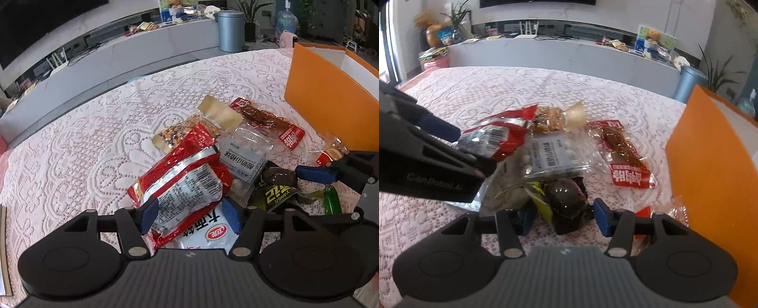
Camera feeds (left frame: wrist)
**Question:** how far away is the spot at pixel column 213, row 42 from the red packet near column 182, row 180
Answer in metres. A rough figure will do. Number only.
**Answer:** 1.72

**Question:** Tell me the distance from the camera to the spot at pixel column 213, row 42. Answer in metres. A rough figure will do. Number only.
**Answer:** 1.42

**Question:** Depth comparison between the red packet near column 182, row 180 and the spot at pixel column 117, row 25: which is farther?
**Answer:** spot at pixel column 117, row 25

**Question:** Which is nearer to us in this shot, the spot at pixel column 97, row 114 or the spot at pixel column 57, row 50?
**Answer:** spot at pixel column 97, row 114

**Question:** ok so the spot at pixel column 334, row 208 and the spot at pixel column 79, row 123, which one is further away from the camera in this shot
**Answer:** spot at pixel column 79, row 123

